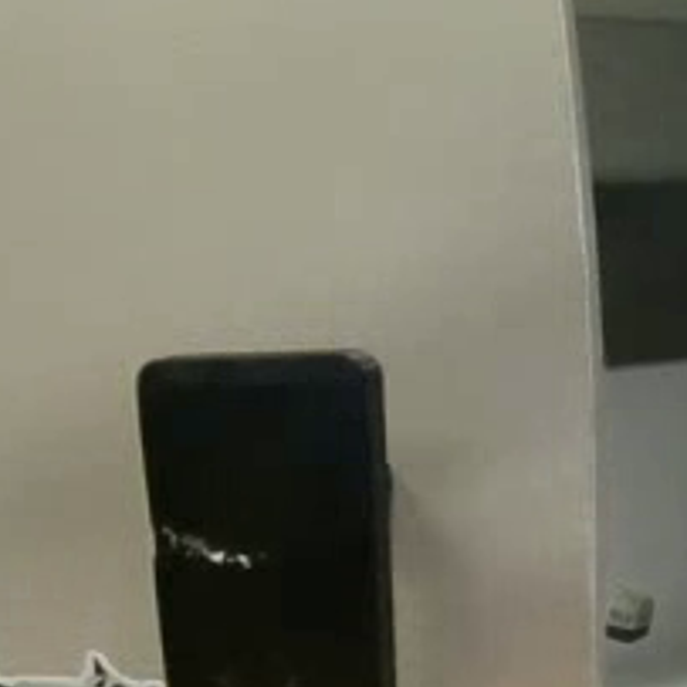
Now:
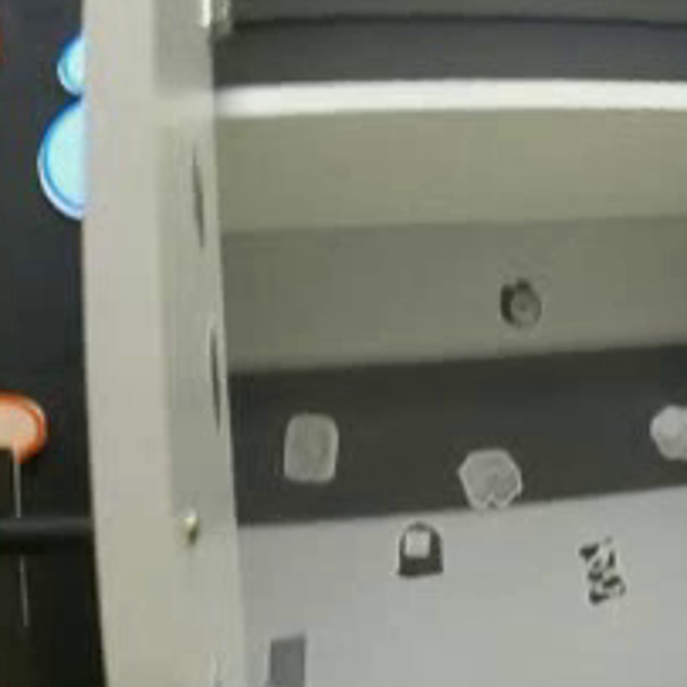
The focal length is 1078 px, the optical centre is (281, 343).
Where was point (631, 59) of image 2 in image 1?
out of view
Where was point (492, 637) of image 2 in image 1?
hidden
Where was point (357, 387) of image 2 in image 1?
hidden
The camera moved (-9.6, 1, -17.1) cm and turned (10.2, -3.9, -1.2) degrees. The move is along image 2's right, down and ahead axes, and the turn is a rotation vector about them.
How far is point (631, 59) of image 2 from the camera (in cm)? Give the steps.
Same point in image 1: out of view, so can't triangulate
Estimated depth: about 66.3 cm
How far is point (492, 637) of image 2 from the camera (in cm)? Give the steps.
Same point in image 1: hidden, so can't triangulate
Estimated depth: about 65.3 cm
